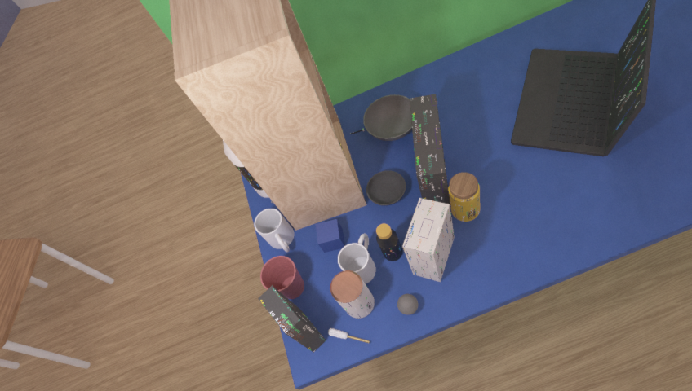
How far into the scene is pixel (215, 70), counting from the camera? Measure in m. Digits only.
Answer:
0.7
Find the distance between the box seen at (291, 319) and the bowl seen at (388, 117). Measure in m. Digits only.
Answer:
0.6
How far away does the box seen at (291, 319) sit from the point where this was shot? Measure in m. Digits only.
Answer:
0.9
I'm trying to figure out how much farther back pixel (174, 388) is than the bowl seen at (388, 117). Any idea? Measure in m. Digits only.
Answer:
0.7
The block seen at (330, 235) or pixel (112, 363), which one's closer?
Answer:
block seen at (330, 235)
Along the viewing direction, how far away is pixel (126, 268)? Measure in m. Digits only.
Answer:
2.3
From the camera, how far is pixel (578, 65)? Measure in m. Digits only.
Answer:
1.2
